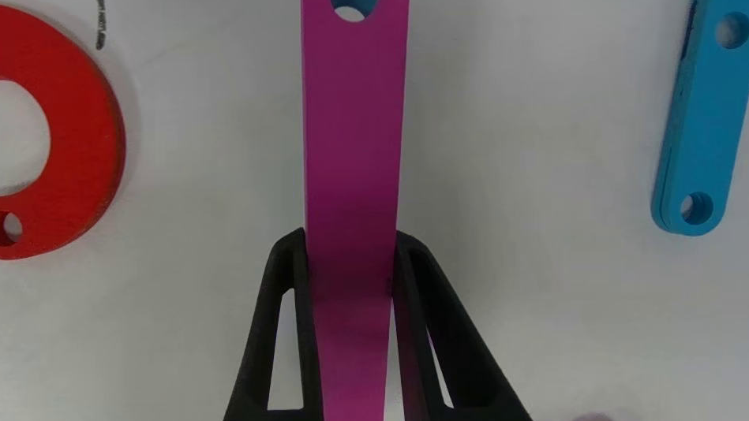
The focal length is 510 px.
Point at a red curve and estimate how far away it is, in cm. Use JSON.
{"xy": [62, 139], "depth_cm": 14.1}
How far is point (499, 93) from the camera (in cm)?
15.2
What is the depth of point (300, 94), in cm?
15.0
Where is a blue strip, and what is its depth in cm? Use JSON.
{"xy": [713, 117], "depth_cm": 15.0}
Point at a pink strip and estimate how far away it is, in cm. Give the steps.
Location: (354, 139)
Edges: (305, 233), (395, 233)
Apparent span = 395 - 305 = 90 px
Physical span ~ 2.0 cm
Distance = focal length * physical span / apparent span = 510 * 2.0 / 90 = 11.3 cm
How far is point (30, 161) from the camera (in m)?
0.15
